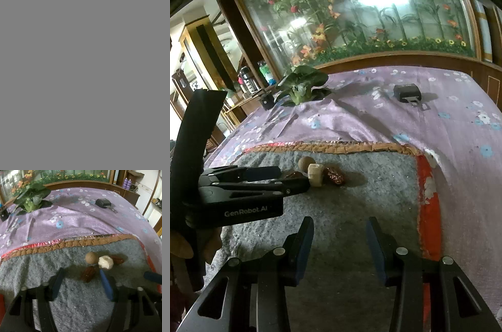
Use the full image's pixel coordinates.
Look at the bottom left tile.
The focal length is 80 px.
I'm curious how wide the round tan fruit located at (91, 257) is. (Unit: cm) -> 2.2
Along the viewing direction, how far away is the dark red date located at (88, 274)? (Unit: cm) -> 11.5
